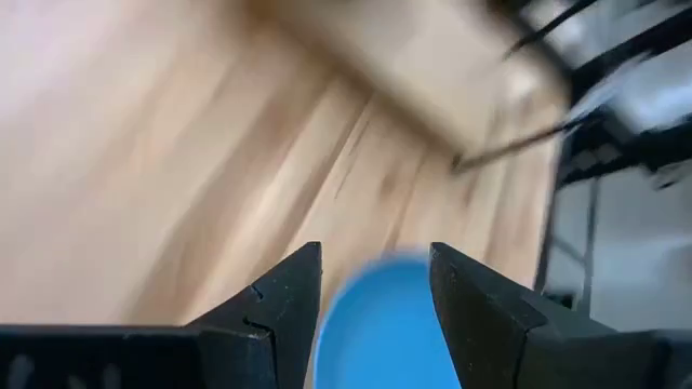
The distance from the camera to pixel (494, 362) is 6.8 centimetres.
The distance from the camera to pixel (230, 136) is 31.8 centimetres.
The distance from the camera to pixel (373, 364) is 32.7 centimetres.
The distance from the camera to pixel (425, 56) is 41.0 centimetres.
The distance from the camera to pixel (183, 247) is 27.4 centimetres.
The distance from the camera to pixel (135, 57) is 29.3 centimetres.
